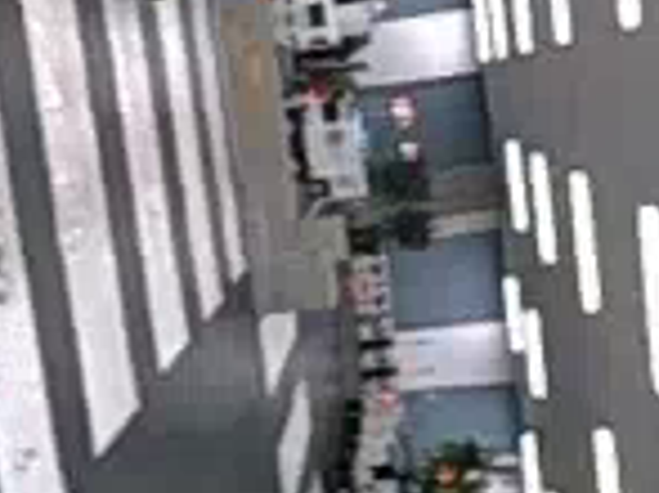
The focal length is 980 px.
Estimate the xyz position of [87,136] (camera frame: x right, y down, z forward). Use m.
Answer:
(-0.892, -0.404, 3.505)

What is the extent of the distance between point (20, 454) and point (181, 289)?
2105 millimetres

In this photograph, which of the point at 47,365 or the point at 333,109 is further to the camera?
the point at 333,109

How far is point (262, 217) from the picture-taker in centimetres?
700.2

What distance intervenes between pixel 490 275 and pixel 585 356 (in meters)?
5.245

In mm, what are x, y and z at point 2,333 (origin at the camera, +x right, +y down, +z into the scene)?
(-894, 238, 2597)

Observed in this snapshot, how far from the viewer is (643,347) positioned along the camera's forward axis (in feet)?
23.156

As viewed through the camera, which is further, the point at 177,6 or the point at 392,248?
the point at 392,248

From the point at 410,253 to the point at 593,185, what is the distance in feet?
22.328

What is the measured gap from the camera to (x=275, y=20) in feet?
28.811

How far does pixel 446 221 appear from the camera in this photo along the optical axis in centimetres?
1423.8

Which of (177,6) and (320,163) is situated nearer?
(177,6)

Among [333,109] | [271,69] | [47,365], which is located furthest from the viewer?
[333,109]

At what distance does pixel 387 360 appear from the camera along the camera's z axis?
46.969ft

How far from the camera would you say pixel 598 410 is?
8.959 metres

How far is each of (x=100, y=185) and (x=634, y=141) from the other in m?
4.201

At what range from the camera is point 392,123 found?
14.270 m

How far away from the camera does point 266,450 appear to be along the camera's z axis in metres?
6.605

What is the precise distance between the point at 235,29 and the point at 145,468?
13.003ft

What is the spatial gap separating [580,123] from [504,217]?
5.973 meters

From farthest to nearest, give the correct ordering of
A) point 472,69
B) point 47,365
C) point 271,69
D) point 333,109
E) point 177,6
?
point 472,69, point 333,109, point 271,69, point 177,6, point 47,365

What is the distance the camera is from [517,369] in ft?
47.487

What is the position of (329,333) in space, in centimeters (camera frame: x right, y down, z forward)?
(-2.6, 103.2, 1164.0)
